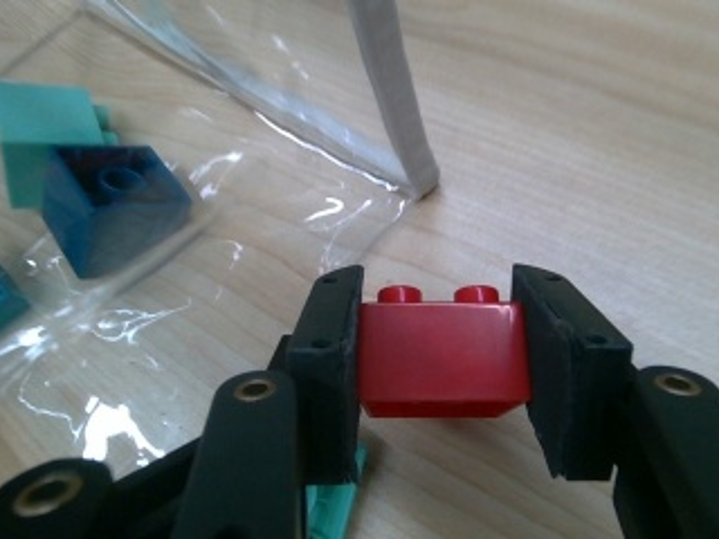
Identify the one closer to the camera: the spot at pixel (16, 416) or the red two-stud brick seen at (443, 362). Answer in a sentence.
Of the spot at pixel (16, 416) and the red two-stud brick seen at (443, 362), the lower depth value goes to the red two-stud brick seen at (443, 362).

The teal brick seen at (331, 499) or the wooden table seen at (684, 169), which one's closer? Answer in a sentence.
In the depth comparison of the wooden table seen at (684, 169) and the teal brick seen at (331, 499), the closer one is the teal brick.

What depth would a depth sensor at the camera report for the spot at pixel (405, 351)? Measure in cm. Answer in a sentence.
The distance between the lens and the spot at pixel (405, 351) is 8.6 cm.

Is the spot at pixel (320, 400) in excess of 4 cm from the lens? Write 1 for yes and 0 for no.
1

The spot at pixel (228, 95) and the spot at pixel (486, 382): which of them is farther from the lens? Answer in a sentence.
Of the spot at pixel (228, 95) and the spot at pixel (486, 382), the more remote from the camera is the spot at pixel (228, 95).

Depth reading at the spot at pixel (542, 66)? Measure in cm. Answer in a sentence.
From where the picture was taken, the spot at pixel (542, 66) is about 17.0 cm away.

